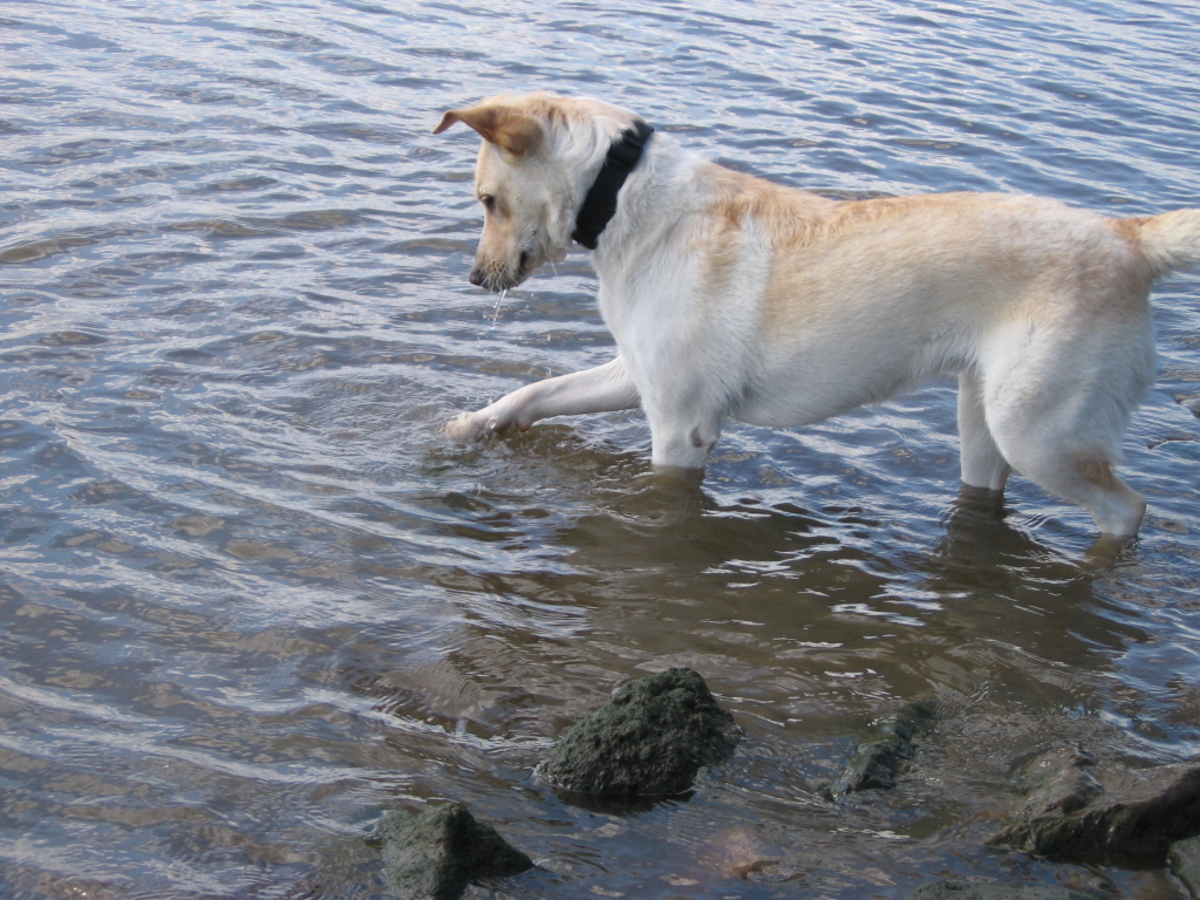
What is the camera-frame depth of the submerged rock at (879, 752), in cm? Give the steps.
Opposite edges: (827, 796), (935, 701)
Real size across the view ~ 43.1 cm
Apparent size = sqrt((935 - 827)**2 + (796 - 701)**2) = 144 px
Focal length ~ 1190 px
Depth = focal length * real size / apparent size = 1190 * 43.1 / 144 = 356.2 cm
